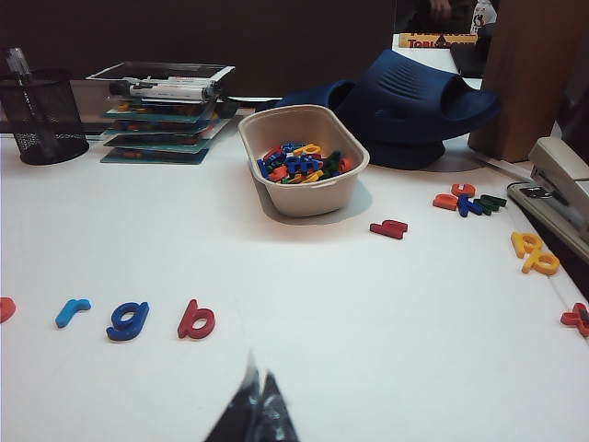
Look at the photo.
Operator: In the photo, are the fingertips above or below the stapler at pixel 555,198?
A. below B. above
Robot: A. below
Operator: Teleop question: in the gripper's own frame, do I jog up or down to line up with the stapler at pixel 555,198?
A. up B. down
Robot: B. down
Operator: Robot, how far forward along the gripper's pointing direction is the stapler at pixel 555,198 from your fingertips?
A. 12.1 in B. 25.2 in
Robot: A. 12.1 in
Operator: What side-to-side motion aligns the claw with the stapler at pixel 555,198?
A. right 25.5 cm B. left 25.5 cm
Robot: A. right 25.5 cm
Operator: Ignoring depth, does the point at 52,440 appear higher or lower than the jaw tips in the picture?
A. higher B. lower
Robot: B. lower
